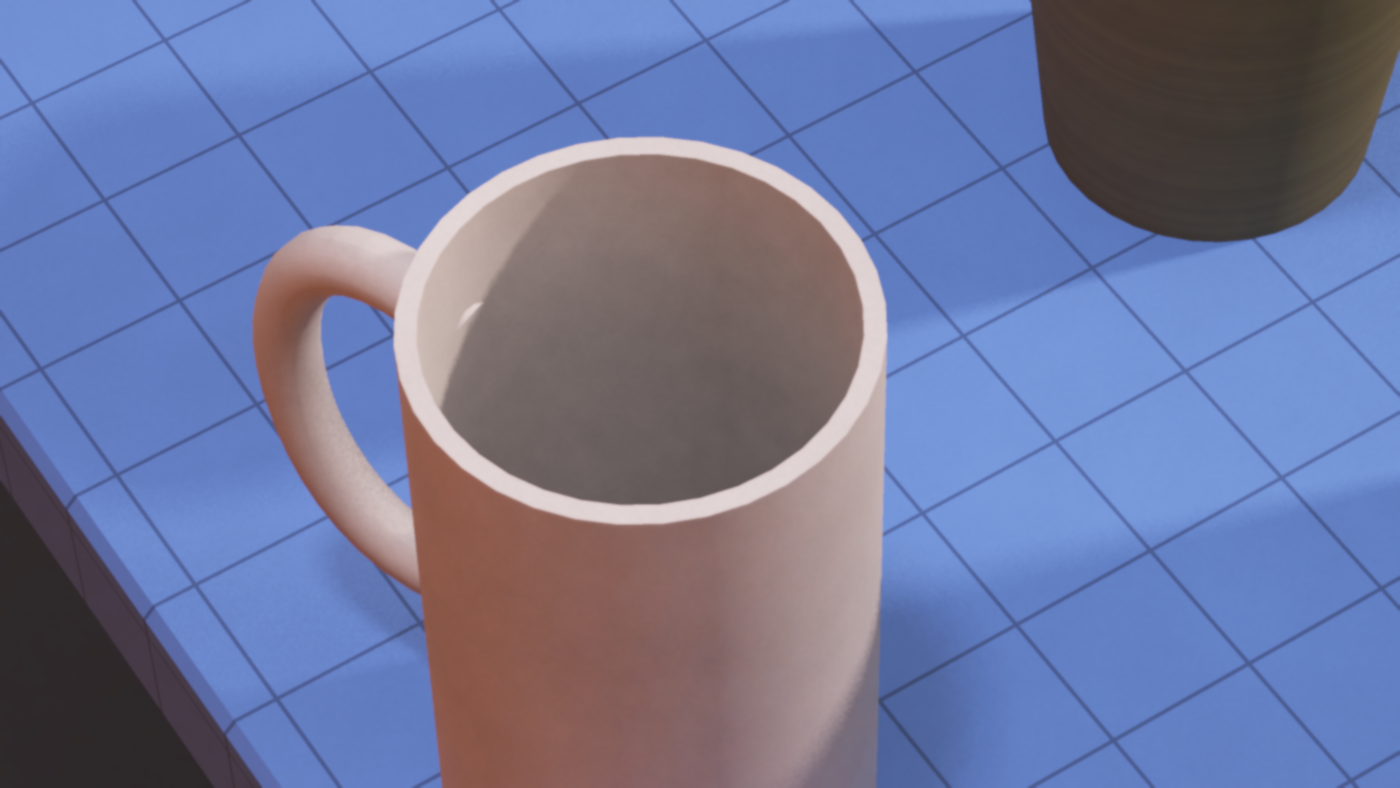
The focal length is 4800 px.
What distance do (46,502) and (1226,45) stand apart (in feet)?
0.668

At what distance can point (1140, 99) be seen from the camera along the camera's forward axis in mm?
764

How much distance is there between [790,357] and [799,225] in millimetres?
31

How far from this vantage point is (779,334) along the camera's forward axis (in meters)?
0.679

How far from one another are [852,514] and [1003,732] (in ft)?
0.326

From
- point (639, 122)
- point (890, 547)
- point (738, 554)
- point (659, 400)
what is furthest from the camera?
point (639, 122)

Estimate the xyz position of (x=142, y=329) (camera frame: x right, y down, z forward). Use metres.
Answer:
(-0.091, -0.011, 0.785)

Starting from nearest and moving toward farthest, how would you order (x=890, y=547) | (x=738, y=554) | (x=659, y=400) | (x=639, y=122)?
(x=738, y=554)
(x=659, y=400)
(x=890, y=547)
(x=639, y=122)

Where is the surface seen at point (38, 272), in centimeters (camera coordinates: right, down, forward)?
(-10.9, -2.0, 79.3)

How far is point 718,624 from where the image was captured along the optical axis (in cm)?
64.1

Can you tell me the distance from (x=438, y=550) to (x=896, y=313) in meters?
0.153

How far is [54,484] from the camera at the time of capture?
2.520 ft

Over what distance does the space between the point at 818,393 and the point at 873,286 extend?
41 millimetres

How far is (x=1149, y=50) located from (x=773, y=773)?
0.144 m

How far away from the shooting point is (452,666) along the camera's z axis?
67.3cm

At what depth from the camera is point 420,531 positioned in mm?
658

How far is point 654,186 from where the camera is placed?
2.177 ft

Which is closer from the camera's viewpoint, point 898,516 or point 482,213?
point 482,213

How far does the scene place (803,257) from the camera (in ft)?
2.167

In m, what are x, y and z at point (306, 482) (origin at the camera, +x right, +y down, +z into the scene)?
(-0.059, 0.013, 0.718)

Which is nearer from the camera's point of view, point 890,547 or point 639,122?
point 890,547

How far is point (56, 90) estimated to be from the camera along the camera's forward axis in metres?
0.817
